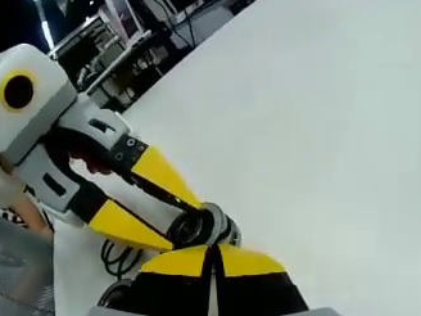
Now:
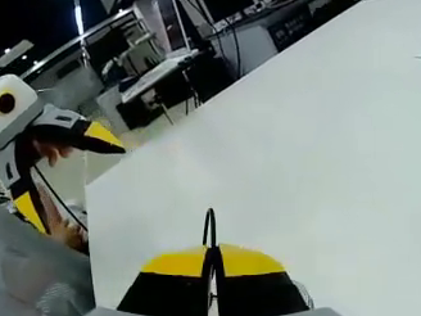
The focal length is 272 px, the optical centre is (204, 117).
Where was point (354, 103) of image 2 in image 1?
[294, 36]
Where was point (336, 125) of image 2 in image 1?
[275, 57]
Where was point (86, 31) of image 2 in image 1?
[56, 44]
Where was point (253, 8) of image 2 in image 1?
out of view
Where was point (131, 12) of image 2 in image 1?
[98, 18]
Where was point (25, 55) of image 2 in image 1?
hidden
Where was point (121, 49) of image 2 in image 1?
[91, 55]
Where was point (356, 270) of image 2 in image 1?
[292, 183]
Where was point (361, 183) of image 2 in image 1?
[297, 97]
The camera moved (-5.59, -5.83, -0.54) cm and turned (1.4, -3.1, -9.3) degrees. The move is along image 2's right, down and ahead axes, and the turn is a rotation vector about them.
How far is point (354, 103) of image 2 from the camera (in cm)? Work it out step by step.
Match in image 1: (294, 36)
Lens distortion: too large to triangulate
Depth by eye ≈ 33.6 cm
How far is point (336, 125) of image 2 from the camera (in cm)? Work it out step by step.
Match in image 1: (275, 57)
Lens distortion: too large to triangulate
Depth by eye ≈ 31.7 cm
